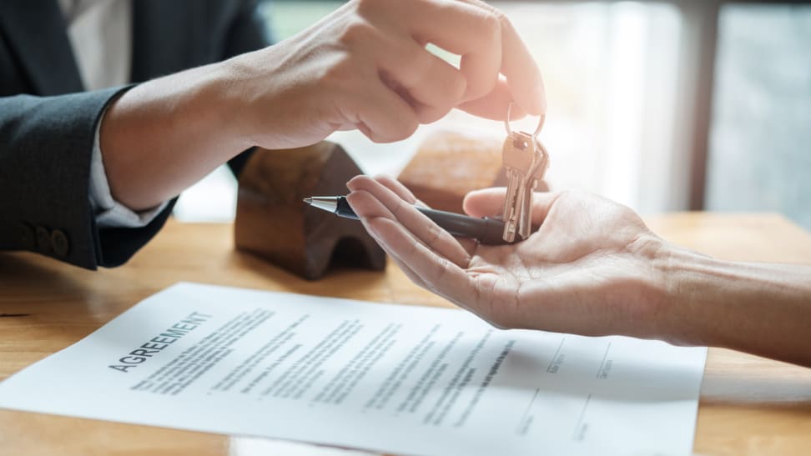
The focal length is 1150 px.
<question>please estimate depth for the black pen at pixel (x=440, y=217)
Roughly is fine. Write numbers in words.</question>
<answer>sixty-six centimetres</answer>
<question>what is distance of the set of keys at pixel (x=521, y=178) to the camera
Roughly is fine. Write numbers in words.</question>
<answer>sixty-five centimetres</answer>
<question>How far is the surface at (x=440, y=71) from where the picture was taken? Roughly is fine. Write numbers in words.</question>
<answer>sixty-one centimetres</answer>
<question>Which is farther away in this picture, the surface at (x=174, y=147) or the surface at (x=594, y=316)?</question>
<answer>the surface at (x=174, y=147)</answer>
